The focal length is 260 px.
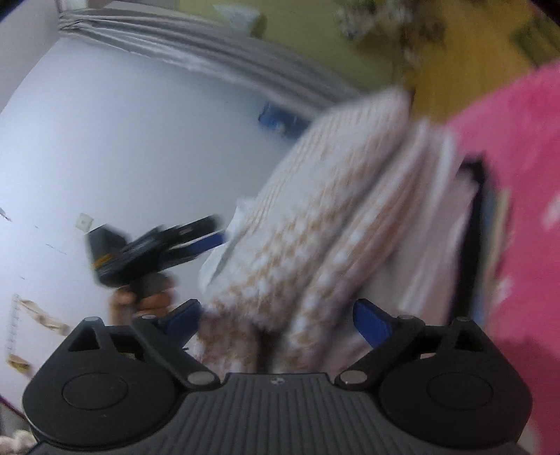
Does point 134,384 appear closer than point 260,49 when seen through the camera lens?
Yes

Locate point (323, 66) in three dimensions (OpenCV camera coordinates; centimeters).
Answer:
(22.7, -89.6, 112.3)

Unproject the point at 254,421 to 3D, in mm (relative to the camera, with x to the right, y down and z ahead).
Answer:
(-5, 36, 44)

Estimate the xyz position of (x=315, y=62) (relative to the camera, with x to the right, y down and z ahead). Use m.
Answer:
(0.186, -0.909, 1.107)

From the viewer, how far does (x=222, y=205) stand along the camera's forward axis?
1238mm

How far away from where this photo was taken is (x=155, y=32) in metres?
0.96

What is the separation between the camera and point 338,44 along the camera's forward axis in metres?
1.19

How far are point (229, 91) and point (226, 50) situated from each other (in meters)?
0.28

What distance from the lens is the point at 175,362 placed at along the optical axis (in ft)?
0.20

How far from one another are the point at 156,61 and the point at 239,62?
1.883ft

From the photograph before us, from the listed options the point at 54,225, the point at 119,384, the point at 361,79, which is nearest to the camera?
the point at 119,384

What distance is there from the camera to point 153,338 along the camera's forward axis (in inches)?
2.81

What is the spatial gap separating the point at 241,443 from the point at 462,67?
1530 millimetres

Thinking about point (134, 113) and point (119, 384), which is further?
point (134, 113)

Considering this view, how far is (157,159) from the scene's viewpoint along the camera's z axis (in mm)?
1154

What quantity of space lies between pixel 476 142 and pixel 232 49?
123.2cm

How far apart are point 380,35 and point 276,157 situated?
1180 mm

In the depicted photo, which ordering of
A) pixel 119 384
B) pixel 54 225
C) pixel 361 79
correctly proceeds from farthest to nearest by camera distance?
pixel 361 79 → pixel 54 225 → pixel 119 384

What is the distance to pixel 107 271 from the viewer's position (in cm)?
19.1

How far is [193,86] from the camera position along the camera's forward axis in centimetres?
122.8

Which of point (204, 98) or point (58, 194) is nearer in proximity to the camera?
point (58, 194)

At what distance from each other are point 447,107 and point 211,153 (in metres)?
1.19

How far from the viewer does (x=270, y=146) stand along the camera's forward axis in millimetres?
1340
